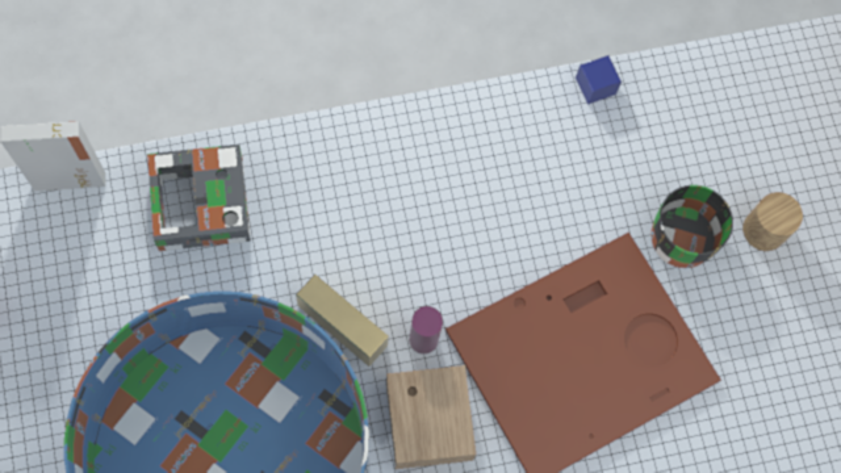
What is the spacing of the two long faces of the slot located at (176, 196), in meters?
0.03 m

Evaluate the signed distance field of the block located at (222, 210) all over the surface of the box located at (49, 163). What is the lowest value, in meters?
0.04 m

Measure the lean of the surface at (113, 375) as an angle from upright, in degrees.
1°

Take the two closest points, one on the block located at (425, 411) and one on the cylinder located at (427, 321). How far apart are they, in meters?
0.02 m

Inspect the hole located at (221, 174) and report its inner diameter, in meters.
0.01 m

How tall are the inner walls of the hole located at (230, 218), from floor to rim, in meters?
0.01 m

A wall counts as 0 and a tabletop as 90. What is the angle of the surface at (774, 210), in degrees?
90°

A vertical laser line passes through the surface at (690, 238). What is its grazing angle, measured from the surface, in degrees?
90°

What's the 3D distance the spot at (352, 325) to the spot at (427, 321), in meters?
0.07 m

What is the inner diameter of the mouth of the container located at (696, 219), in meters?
0.07 m

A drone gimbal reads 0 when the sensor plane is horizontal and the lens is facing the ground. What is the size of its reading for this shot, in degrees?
19°

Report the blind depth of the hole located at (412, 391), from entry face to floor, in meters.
0.01 m

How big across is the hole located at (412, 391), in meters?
0.01 m

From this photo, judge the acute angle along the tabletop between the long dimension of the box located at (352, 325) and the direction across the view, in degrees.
40°

